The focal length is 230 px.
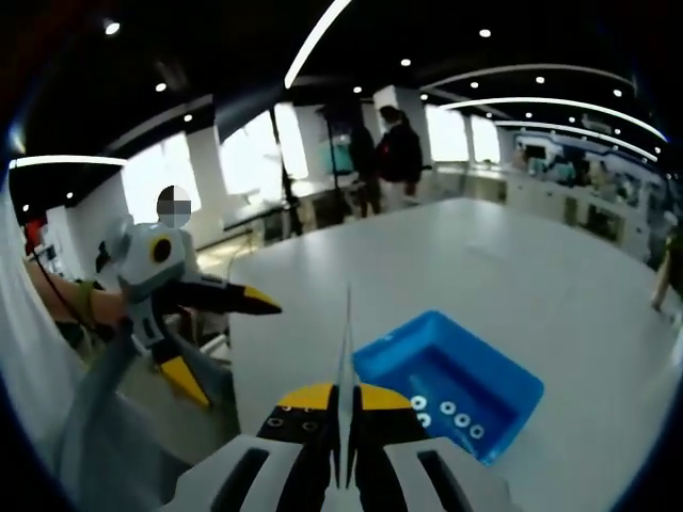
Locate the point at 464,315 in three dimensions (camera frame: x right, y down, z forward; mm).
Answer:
(187, 65, 313)

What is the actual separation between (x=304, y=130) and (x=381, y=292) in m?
4.208

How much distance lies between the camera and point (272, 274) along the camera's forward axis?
54.8 centimetres

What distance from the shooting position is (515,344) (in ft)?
0.771

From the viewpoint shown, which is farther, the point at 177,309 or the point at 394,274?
the point at 394,274

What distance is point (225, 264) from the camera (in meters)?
2.832

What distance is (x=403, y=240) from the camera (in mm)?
620

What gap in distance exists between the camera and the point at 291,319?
375mm

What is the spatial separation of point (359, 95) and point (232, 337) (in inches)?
186.62

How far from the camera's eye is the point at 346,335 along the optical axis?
32.3 cm

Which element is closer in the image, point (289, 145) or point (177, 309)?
point (177, 309)

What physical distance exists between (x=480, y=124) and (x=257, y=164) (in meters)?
5.259

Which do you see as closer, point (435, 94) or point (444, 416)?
point (444, 416)

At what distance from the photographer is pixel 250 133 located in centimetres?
324.3

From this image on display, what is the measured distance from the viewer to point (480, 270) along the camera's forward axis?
415mm

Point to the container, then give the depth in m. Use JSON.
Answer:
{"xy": [476, 367], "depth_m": 0.204}

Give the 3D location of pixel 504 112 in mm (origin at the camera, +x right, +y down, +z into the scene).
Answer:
(3837, -3864, 3343)

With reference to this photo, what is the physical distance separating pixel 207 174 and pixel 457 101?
17.820 feet
